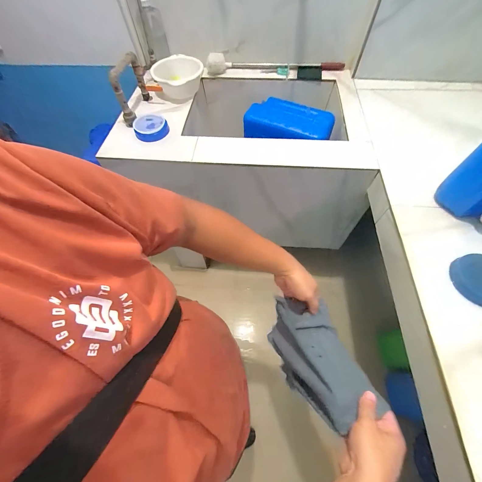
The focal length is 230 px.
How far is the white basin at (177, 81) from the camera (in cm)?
93.7
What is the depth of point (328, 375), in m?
0.476
